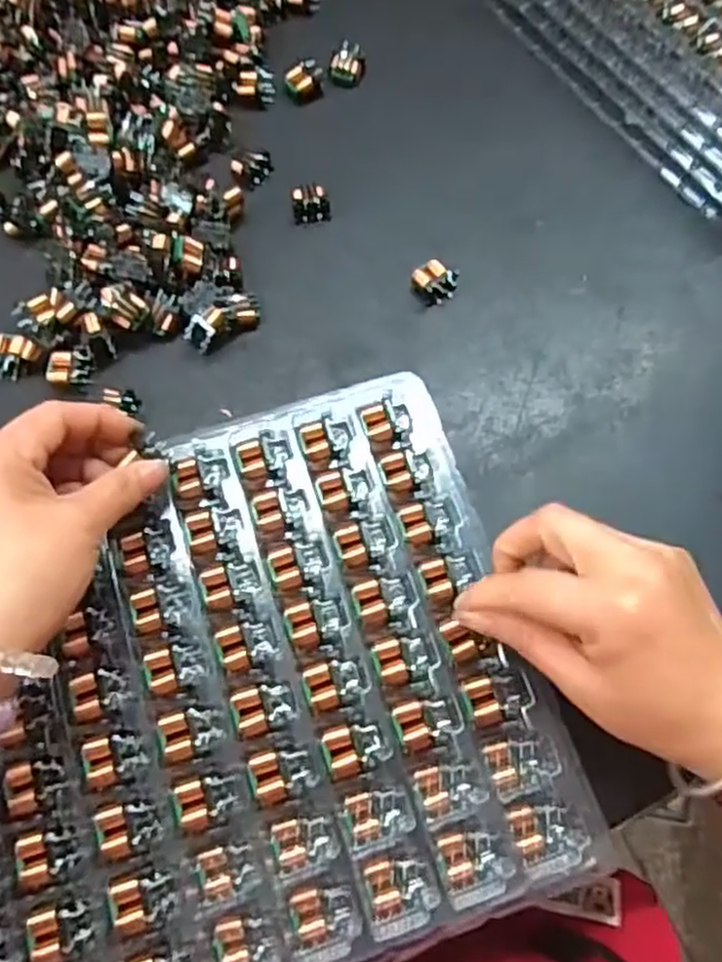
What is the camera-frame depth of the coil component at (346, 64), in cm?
46.4
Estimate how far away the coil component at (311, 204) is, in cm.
42.7
